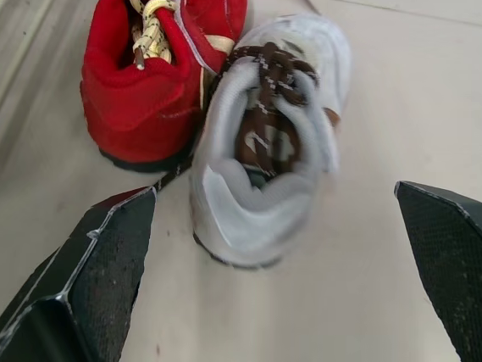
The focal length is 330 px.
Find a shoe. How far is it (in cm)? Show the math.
Location: (268, 145)
Edge pixels: (206, 122), (337, 158)
Size in pixels = sqrt((337 - 206)^2 + (158 - 122)^2) = 136 px
Actual size ≈ 5.8 cm
Distance = focal length * actual size / size in pixels = 330 * 5.8 / 136 = 14.1 cm
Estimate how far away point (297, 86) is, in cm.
13.5
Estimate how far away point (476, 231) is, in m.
0.068
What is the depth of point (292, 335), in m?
0.133
